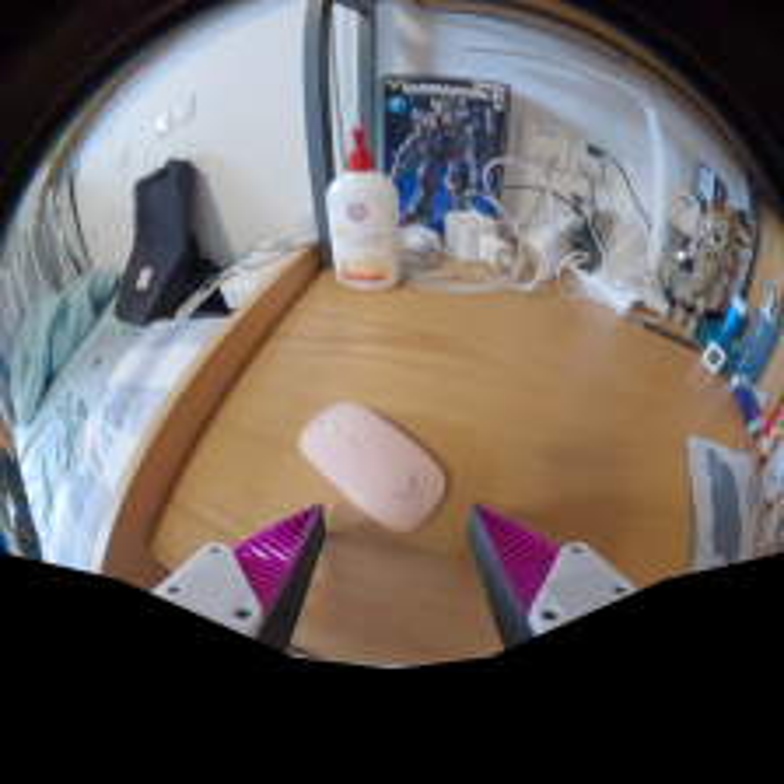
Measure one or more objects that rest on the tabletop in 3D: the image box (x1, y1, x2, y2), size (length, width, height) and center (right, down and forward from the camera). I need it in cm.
1. pink computer mouse: [298, 402, 444, 532], [11.5, 6.1, 1.7], [-1.5, 5.3, 22.3] cm

